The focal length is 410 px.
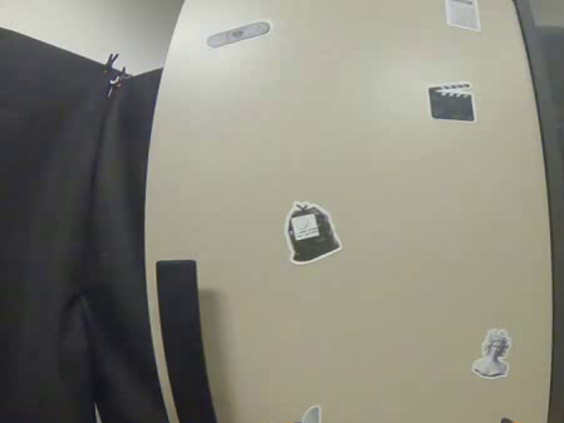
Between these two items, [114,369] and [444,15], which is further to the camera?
[114,369]

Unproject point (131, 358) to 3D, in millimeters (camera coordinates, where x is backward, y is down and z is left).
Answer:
(-827, 356, 370)

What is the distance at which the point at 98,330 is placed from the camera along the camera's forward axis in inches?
33.94

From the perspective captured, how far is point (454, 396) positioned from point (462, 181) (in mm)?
219

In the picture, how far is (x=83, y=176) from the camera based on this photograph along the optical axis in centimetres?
98.6

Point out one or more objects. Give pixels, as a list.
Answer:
- cabinet door [349, 290]

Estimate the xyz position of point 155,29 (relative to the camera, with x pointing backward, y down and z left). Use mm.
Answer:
(-2087, -1212, 833)

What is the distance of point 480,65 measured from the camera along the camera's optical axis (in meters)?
0.34

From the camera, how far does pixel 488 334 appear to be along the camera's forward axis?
0.30 metres

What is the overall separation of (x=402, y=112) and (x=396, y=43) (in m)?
0.09

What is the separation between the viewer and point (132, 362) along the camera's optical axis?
0.82 meters

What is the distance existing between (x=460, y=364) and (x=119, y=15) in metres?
2.38

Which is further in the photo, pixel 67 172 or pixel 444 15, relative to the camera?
pixel 67 172

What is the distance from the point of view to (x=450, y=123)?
13.04 inches

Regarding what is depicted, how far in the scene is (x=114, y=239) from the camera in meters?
0.91

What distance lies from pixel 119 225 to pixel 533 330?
881 mm

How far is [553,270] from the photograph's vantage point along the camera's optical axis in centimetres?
29.8

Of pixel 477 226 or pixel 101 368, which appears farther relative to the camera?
pixel 101 368
